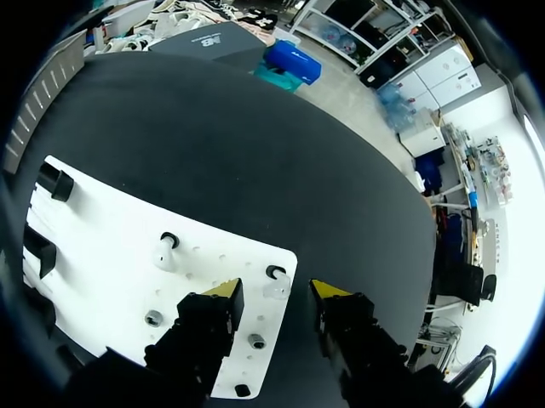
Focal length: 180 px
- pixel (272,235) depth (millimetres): 150
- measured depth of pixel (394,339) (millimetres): 199
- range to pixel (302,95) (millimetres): 1306
